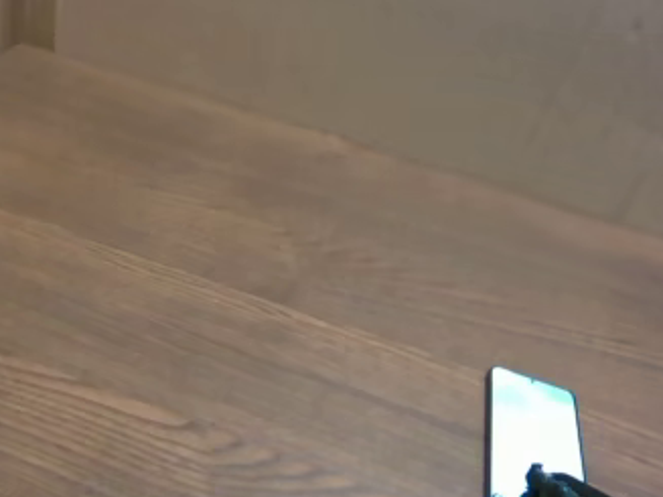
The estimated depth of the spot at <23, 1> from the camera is eighty-eight centimetres.
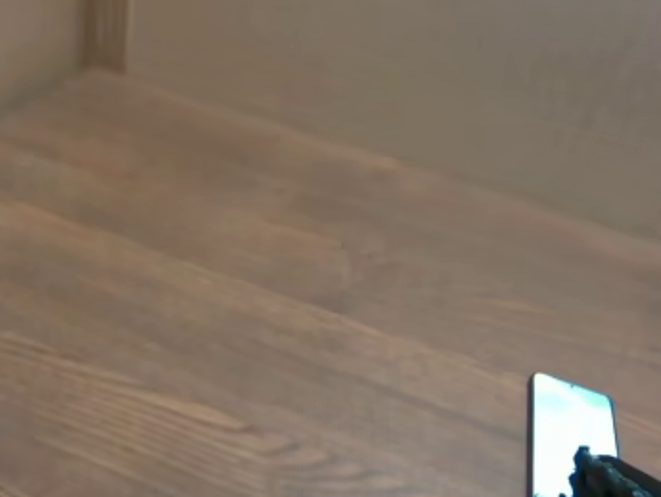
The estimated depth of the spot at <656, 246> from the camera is eighty-eight centimetres.
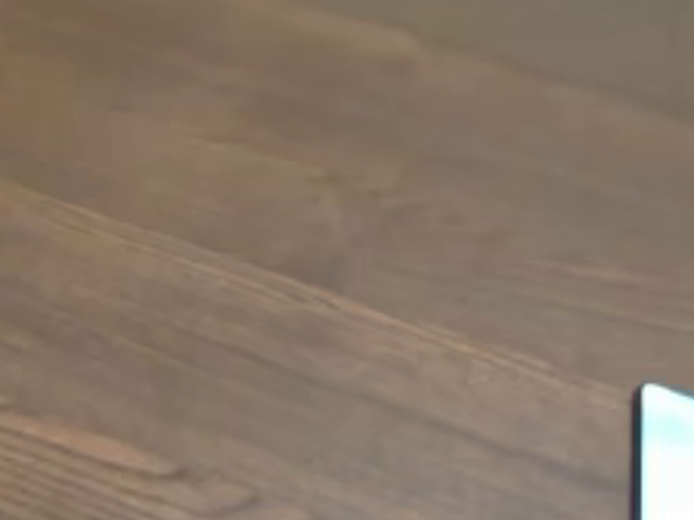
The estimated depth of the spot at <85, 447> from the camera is forty-nine centimetres.
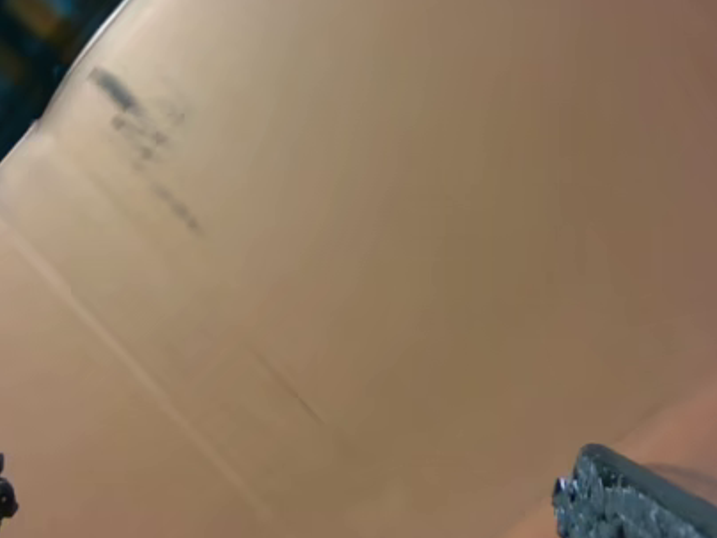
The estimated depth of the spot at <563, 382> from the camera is sixty-nine centimetres.
